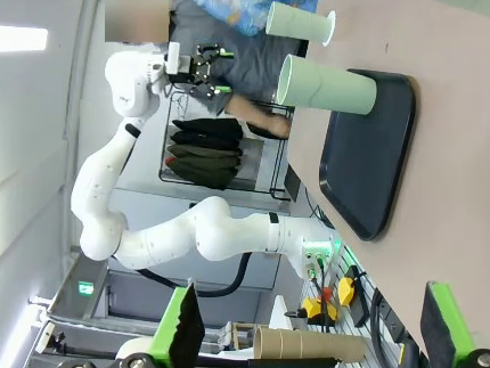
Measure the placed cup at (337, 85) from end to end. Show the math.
True size ≈ 16.6 cm
Opposite edges: (280, 79), (375, 90)
Size in the image = √((375 - 280)² + (90 - 79)²) = 96 px
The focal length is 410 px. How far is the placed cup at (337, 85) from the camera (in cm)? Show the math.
Distance from the camera = focal length · true size / size in the image = 410 · 16.6 / 96 = 70.9 cm
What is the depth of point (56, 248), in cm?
400.4
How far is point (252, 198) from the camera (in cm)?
474.7
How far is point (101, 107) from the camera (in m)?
4.172
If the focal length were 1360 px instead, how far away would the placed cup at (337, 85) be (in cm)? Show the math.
Distance from the camera = focal length · true size / size in the image = 1360 · 16.6 / 96 = 235.2 cm
